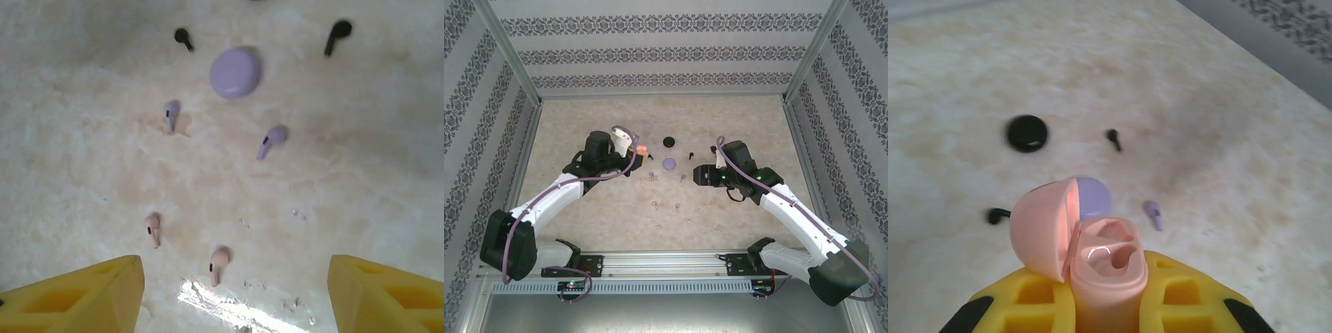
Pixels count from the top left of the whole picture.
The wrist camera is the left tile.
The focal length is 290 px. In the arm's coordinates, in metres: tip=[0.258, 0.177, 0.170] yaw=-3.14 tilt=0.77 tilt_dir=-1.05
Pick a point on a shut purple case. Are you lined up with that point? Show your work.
Shut purple case: at (235, 72)
Where the gripper would land, going straight down: (318, 238)
Gap right in the picture ≈ -0.063 m
Gap up in the picture ≈ 0.151 m
Picture right, in the arm's axes = (cos(yaw), sin(yaw)) = (cos(-3.14), sin(-3.14)) = (-1.000, -0.002)
Picture up, in the arm's axes = (-sin(yaw), cos(yaw)) = (0.002, -1.000)
Move = gap right * picture right + gap up * picture up = -0.063 * (-1.000, -0.002) + 0.151 * (0.002, -1.000) = (0.063, -0.151) m
Target = tip + move = (0.258, 0.177) + (0.063, -0.151) = (0.321, 0.026) m
Distance to move = sqrt(0.063^2 + (-0.151)^2) = 0.164 m
Lined up (within 0.02 m)? 0.164 >= 0.02, so no
